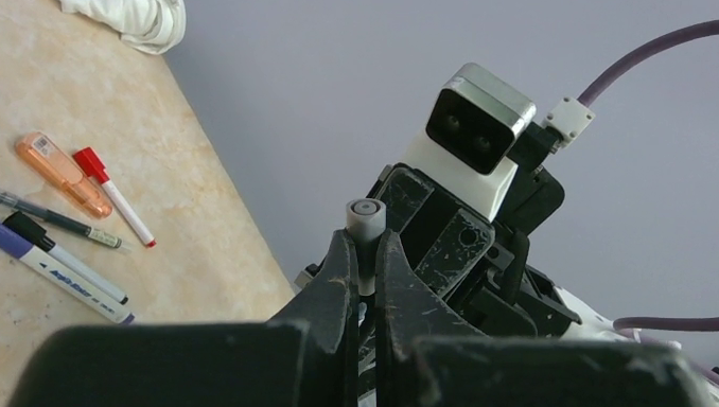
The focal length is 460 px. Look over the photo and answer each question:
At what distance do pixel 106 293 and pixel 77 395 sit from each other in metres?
0.376

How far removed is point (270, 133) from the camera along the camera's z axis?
27.37 inches

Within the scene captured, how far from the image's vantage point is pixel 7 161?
0.341m

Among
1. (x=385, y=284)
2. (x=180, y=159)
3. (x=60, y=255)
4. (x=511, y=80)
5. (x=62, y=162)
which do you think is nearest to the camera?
(x=385, y=284)

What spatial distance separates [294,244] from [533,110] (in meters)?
0.553

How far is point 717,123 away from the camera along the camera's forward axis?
57.7 centimetres

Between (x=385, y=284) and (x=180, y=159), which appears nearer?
(x=385, y=284)

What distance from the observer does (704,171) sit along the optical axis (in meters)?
0.591

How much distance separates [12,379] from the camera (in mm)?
280

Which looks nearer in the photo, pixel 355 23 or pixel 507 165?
pixel 507 165

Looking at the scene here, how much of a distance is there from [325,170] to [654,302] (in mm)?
505

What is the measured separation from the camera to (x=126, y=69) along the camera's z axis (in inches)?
20.85

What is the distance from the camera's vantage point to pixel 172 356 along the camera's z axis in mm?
34

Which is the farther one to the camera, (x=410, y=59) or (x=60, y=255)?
(x=410, y=59)

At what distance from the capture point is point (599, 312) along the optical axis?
0.648 m

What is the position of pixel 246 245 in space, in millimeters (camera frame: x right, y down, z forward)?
(-145, 53, 597)

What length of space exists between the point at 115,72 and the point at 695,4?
28.01 inches

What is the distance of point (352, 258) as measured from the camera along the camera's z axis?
4.58 inches

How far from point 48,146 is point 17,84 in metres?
0.068

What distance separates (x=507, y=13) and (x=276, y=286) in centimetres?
48.4

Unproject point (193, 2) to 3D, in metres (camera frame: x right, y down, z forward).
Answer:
(-0.251, -0.304, 0.681)

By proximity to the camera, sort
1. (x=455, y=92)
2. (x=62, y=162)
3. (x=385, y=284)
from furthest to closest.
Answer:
1. (x=62, y=162)
2. (x=455, y=92)
3. (x=385, y=284)

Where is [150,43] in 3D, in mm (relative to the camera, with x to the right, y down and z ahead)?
(-263, -201, 571)
